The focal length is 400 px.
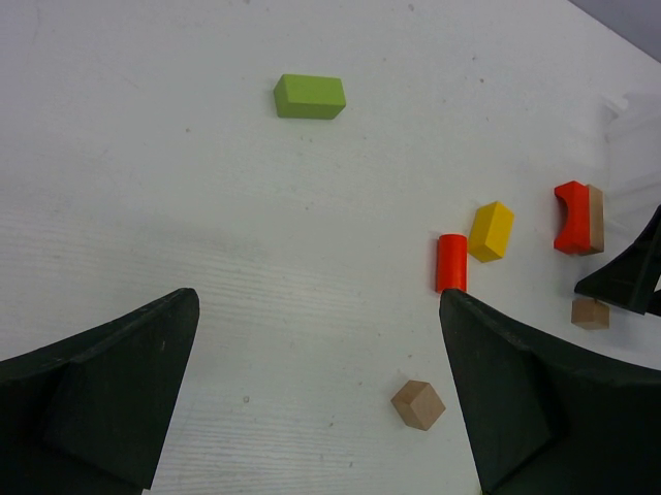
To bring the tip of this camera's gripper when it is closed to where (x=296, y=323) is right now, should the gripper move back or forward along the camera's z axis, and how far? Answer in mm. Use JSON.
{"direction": "forward", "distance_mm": 133}

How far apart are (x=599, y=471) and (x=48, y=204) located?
0.27 meters

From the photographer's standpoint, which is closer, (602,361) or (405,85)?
(602,361)

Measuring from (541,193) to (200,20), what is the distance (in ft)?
1.23

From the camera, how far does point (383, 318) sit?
12.38 inches

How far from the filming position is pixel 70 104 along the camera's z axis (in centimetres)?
24.5

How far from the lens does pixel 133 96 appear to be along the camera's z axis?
264 millimetres

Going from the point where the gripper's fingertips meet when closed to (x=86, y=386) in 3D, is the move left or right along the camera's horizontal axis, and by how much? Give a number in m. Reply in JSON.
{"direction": "left", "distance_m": 0.045}

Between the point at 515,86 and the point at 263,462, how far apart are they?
458 millimetres

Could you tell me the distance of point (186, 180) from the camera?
0.27 metres

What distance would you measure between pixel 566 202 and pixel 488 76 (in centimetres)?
16.2

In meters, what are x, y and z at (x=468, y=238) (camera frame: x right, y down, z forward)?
(0.122, -0.011, 0.374)

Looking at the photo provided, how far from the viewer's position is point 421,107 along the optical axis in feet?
1.25

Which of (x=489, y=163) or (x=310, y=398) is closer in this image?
(x=310, y=398)

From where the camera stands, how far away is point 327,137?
326 millimetres

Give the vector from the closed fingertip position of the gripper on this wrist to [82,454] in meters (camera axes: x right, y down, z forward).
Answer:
(-0.045, 0.018, -0.065)

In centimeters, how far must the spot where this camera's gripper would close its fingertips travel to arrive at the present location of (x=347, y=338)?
15.4

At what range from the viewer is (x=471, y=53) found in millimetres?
433

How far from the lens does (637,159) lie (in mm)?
479

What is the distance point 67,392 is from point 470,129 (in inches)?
16.08

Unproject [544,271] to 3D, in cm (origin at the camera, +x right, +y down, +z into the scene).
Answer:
(21.7, 2.2, 41.8)

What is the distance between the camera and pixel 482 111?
422 millimetres

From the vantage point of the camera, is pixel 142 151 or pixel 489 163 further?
pixel 489 163

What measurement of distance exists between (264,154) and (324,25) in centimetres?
14.3

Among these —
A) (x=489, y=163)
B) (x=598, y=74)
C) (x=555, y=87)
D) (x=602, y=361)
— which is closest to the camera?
(x=602, y=361)

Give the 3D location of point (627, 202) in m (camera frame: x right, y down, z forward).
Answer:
(0.350, -0.058, 0.480)

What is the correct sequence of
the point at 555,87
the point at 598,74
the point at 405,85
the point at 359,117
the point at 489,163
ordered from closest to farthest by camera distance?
the point at 359,117
the point at 405,85
the point at 489,163
the point at 555,87
the point at 598,74
